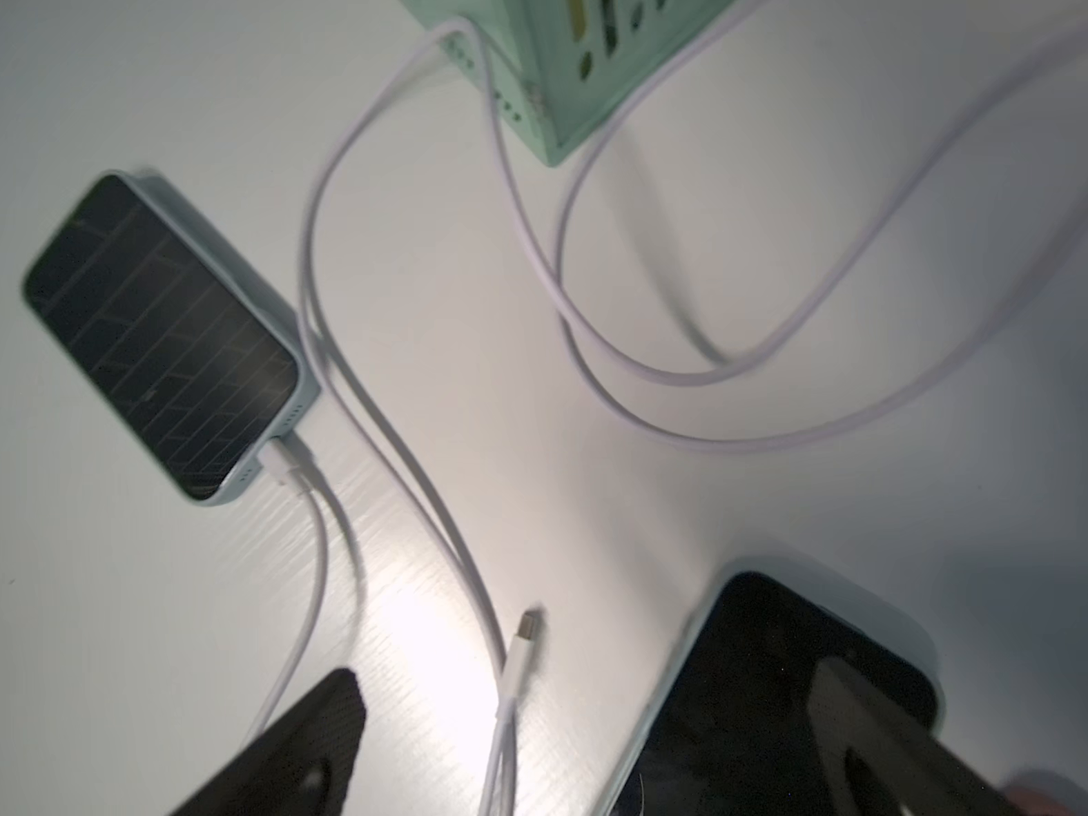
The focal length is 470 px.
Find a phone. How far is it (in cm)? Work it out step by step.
Location: (188, 357)
Edges: (104, 398), (233, 274)
Size in the image = sqrt((233 - 104)^2 + (398 - 274)^2) = 179 px
True size ≈ 7.5 cm
Distance = focal length * true size / size in the image = 470 * 7.5 / 179 = 19.7 cm
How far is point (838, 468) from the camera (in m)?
0.16
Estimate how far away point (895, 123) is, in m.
0.18
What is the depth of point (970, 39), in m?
0.18
